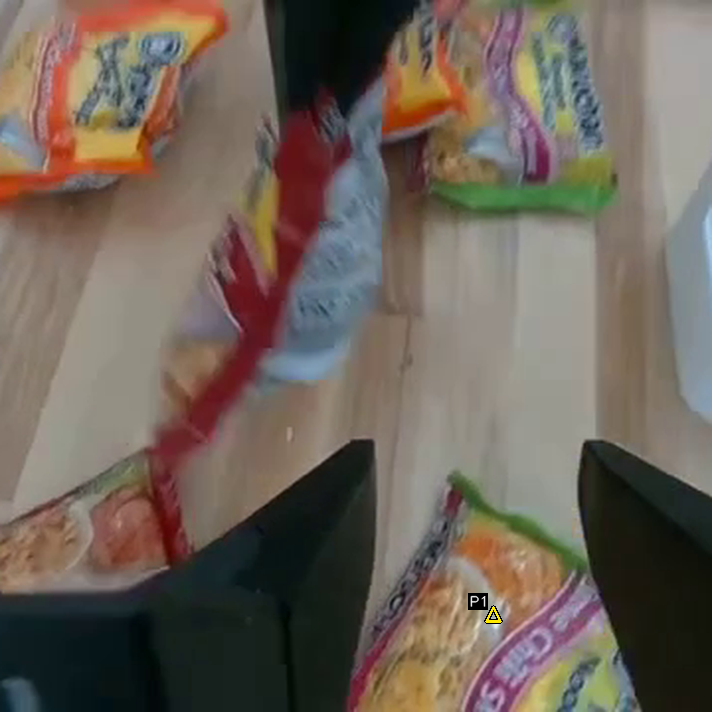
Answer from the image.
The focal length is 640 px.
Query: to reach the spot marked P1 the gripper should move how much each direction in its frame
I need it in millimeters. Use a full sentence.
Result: The displacement from the fingertips to the spot marked P1 in the end-effector frame is 17 mm right, 129 mm down and 107 mm forward.
